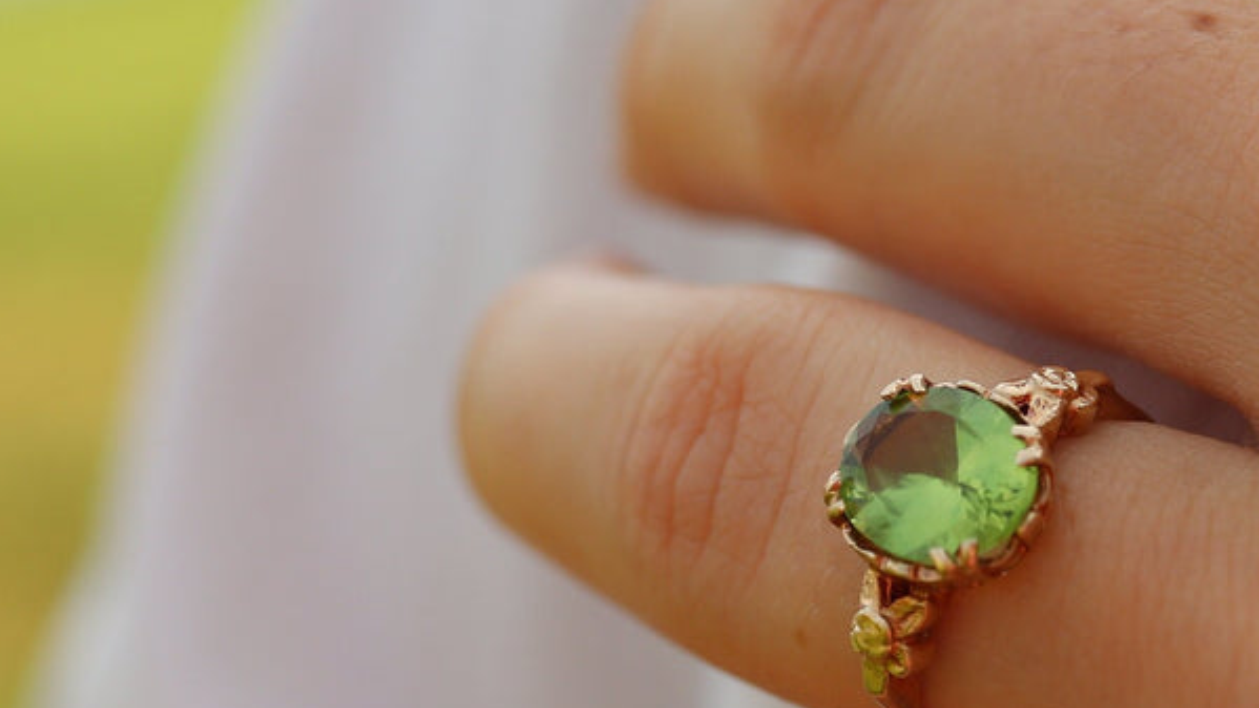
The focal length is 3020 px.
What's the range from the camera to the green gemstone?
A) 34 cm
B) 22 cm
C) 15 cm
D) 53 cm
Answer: C
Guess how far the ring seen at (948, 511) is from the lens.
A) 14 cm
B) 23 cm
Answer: A
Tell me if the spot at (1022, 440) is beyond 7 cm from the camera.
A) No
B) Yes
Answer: B
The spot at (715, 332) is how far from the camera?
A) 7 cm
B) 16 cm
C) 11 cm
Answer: B
